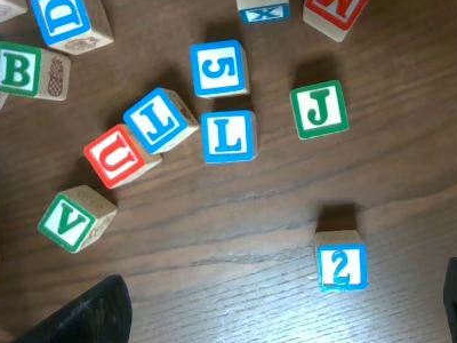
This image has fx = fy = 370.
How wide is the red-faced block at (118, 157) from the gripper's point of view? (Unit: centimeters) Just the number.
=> 3.2
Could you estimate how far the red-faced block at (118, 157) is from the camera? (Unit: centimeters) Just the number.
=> 22.6
